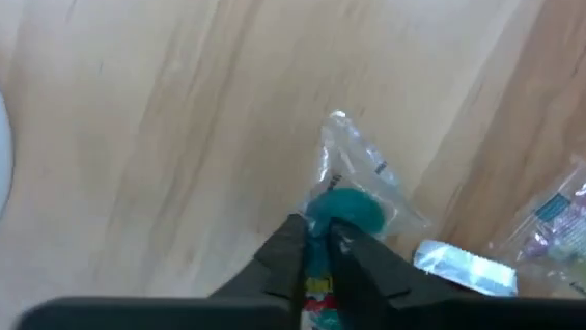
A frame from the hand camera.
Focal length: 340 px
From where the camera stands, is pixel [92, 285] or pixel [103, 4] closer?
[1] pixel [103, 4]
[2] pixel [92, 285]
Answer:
1
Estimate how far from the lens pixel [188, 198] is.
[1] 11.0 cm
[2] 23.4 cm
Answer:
1
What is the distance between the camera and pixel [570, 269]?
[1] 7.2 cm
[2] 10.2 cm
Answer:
2
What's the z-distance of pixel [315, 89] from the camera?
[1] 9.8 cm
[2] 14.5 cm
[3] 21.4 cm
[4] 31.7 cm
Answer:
1
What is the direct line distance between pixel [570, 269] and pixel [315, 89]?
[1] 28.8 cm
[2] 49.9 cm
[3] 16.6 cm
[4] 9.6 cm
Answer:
4
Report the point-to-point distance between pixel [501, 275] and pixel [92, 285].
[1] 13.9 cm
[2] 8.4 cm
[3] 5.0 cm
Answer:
1
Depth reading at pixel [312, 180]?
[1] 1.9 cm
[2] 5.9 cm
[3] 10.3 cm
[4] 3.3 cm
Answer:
3
